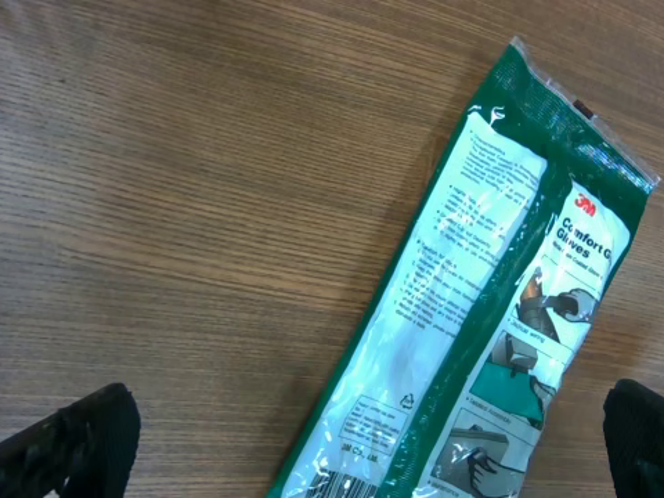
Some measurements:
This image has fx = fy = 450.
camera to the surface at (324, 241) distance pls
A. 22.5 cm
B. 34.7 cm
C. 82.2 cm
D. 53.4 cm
A
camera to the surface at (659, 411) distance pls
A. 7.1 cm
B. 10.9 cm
A
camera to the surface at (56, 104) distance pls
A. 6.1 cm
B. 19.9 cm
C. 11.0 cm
B
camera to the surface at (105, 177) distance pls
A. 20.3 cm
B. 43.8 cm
A
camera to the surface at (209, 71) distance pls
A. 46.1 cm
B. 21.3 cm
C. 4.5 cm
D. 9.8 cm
B
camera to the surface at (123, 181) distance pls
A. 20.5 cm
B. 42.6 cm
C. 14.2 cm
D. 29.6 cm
A
